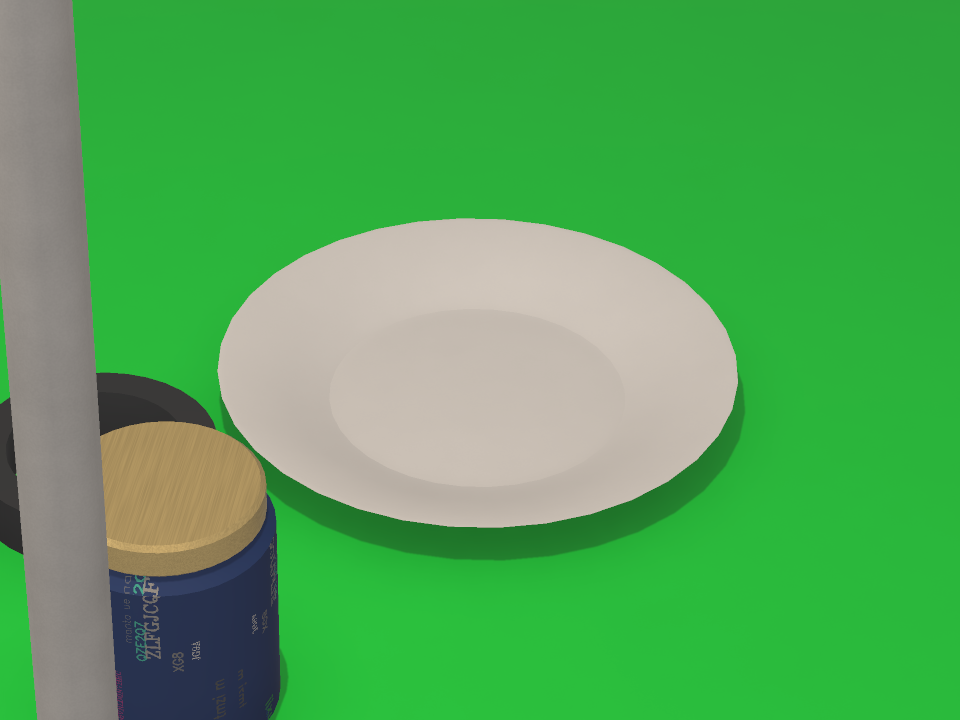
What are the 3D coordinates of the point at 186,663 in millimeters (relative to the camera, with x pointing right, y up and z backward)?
(-111, -115, -1242)

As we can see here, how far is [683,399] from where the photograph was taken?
4.768 feet

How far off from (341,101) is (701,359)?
0.295 meters

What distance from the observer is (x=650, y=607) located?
53.54 inches

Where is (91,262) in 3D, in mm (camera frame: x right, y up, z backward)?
(-184, 46, -1555)

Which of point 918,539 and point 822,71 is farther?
point 822,71

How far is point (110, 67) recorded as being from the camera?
5.568 ft

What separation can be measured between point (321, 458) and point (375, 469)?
24 mm

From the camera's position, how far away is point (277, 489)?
1.419 meters

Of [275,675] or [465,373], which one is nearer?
[275,675]

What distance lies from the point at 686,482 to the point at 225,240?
278 mm

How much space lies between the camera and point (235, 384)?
4.743ft

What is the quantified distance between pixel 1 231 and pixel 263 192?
1.965 feet

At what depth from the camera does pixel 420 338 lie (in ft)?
4.931

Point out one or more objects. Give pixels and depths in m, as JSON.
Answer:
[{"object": "plate", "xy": [477, 373], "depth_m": 1.482}]

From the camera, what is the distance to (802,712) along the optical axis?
1310 millimetres

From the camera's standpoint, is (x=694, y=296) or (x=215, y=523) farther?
(x=694, y=296)

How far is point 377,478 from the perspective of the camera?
1.412 m
